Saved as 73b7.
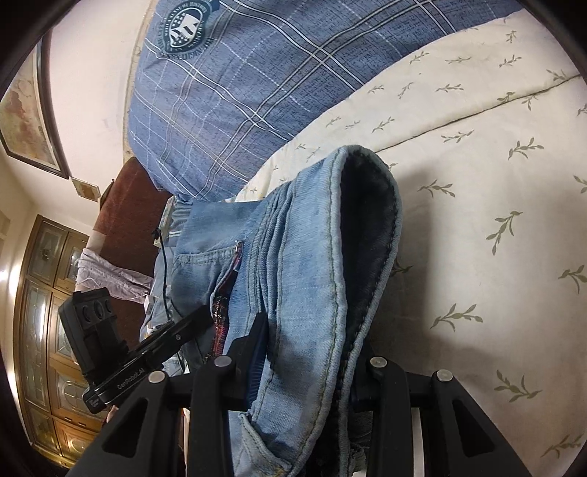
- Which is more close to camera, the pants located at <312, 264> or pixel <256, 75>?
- The pants located at <312, 264>
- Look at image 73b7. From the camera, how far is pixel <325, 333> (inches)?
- 3.3 inches
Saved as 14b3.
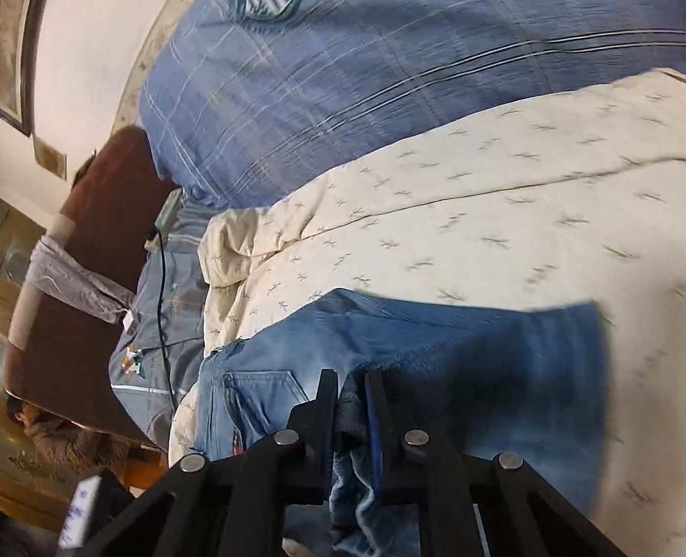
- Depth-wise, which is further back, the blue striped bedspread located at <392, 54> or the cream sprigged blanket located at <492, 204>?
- The blue striped bedspread
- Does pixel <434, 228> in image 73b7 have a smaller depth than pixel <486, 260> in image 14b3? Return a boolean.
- True
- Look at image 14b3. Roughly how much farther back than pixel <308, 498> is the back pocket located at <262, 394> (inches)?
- 9.2 inches
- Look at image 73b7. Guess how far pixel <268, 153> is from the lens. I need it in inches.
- 14.5 inches
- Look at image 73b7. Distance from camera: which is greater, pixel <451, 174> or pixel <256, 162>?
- Pixel <256, 162>
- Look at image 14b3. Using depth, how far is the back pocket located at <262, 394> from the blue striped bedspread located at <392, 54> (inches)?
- 16.5 inches
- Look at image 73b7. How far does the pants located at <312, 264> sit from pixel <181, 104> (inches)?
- 17.7 inches
